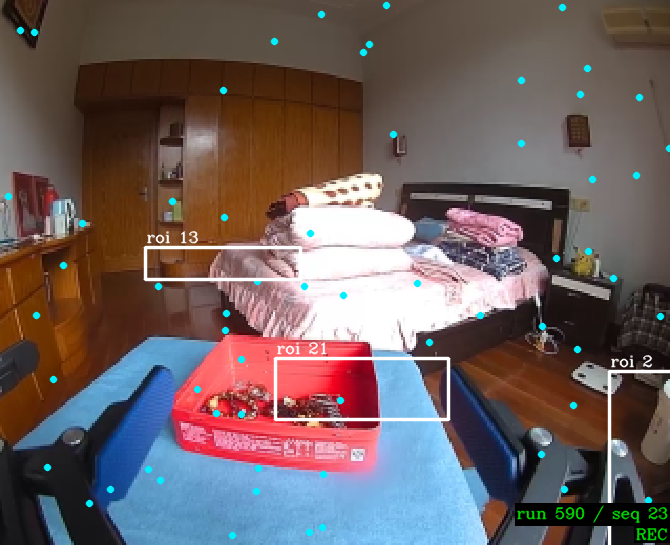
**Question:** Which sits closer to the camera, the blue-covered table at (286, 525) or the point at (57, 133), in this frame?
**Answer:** blue-covered table at (286, 525)

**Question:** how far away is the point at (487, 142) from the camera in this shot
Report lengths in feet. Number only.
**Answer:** 8.2

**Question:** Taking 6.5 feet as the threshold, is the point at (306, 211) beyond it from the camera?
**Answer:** no

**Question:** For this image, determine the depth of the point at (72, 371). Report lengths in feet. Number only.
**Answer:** 4.0

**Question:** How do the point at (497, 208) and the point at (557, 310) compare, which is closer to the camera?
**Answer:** point at (557, 310)

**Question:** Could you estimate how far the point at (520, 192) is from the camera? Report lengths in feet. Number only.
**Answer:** 7.4

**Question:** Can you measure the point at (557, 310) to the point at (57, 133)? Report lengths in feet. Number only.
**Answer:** 14.5

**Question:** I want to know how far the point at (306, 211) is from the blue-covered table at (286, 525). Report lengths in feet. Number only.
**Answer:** 3.9

